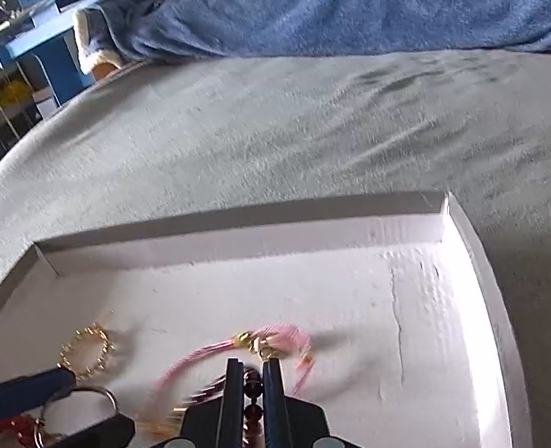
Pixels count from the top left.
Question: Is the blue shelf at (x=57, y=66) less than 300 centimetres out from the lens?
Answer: Yes

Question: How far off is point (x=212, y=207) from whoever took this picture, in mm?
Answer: 319 millimetres

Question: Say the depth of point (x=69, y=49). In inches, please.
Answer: 65.2 inches

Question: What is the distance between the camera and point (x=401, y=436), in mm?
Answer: 135 millimetres

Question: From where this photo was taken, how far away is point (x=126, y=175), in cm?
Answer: 41.5 centimetres

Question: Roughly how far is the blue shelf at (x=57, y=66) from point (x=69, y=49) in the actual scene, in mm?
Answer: 135 millimetres

